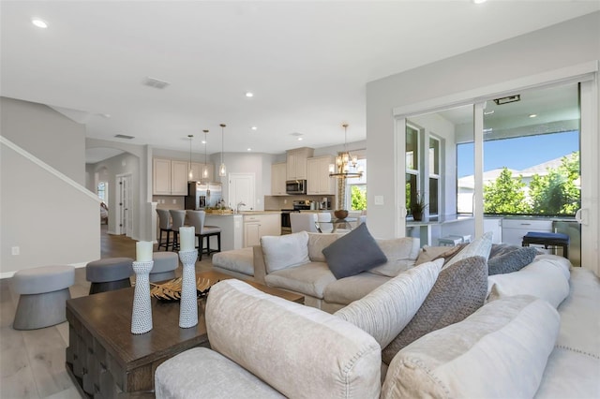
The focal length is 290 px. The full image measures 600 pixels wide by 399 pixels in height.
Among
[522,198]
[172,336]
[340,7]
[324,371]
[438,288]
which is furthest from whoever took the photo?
[522,198]

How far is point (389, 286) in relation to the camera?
40.1 inches

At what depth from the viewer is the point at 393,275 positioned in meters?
2.66

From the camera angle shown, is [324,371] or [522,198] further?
[522,198]

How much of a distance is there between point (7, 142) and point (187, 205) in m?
4.62

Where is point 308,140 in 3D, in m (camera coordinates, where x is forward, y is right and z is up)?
(7.43, 0.23, 1.49)

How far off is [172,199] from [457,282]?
897cm

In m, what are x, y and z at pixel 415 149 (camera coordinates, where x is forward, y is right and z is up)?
(3.95, 1.56, 0.68)

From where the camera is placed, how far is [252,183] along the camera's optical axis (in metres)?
9.09

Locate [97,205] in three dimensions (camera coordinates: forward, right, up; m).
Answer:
(5.24, -3.62, -0.11)

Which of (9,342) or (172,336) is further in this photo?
(9,342)

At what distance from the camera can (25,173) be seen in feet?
14.8

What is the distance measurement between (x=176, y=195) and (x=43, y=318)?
6.33 metres

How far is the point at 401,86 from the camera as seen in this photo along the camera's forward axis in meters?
3.62

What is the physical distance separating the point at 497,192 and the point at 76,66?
5.01 metres

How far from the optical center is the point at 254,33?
8.95 ft

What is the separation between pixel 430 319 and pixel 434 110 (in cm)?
300

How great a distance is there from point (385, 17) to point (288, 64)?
3.99 ft

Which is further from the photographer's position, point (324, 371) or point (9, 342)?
point (9, 342)

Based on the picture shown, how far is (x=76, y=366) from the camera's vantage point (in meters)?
1.86

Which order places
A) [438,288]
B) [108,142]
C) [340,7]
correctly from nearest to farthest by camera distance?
[438,288]
[340,7]
[108,142]

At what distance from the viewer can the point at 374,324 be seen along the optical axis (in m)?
0.89

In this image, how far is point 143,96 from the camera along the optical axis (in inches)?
171
